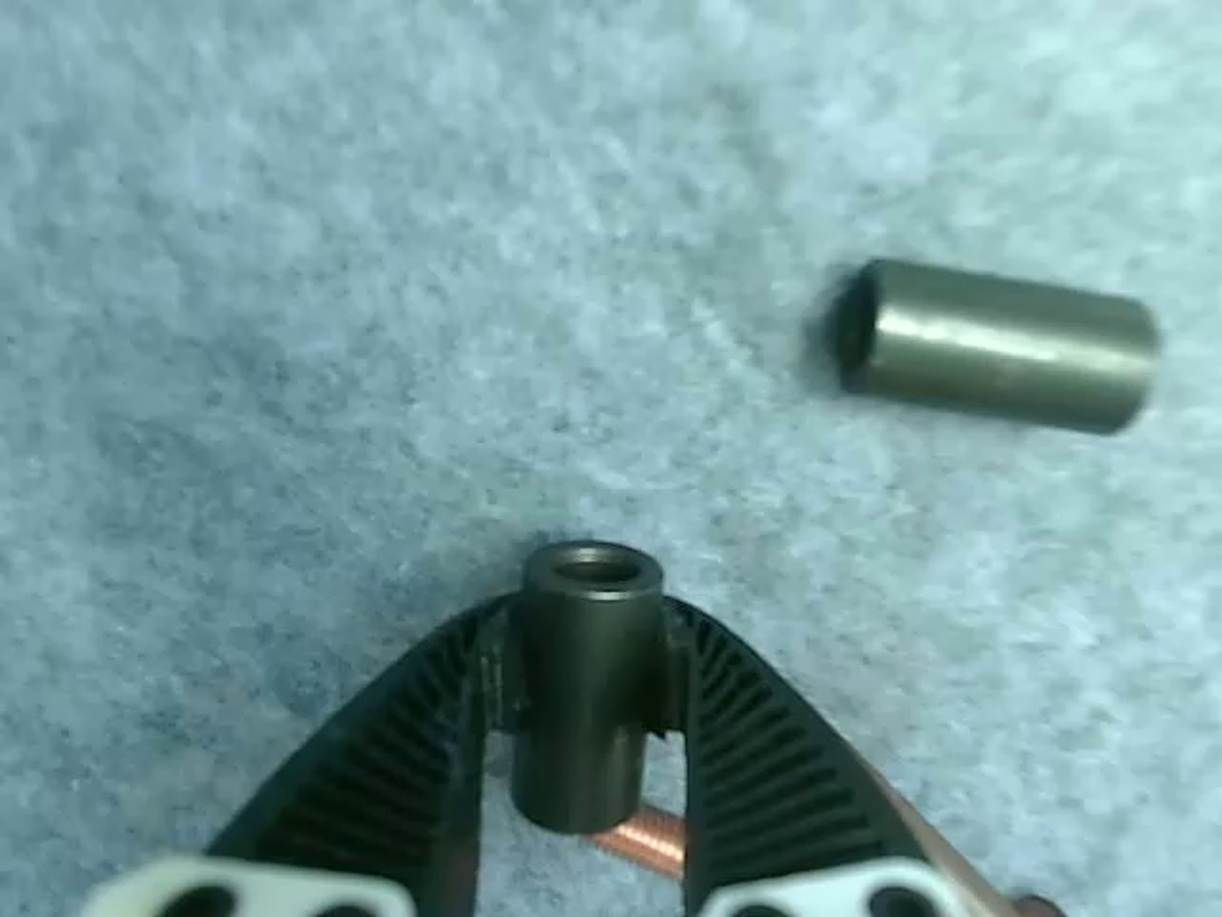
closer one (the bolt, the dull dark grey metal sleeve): The dull dark grey metal sleeve.
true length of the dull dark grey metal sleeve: 3.8 centimeters.
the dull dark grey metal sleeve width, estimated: 1.6 centimeters.
